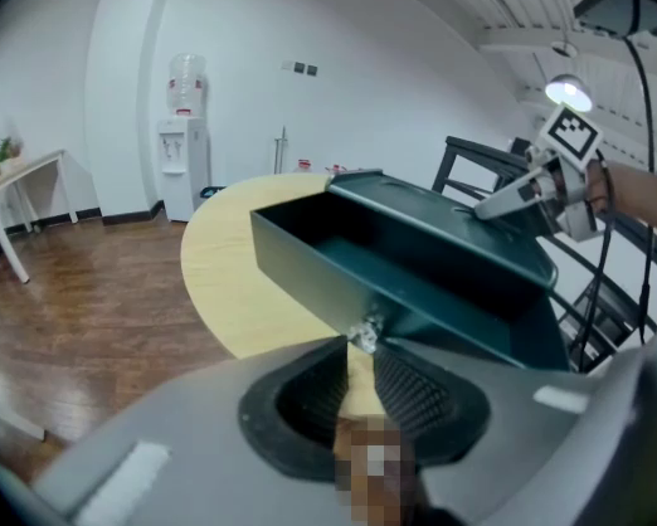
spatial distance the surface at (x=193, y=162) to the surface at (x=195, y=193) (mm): 228
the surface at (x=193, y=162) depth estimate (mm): 1140
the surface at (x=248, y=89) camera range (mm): 1118
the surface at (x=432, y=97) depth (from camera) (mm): 1487
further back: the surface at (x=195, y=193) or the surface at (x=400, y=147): surface at (x=400, y=147)
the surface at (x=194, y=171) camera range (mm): 1188
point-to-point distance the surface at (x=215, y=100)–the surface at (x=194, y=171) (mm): 583
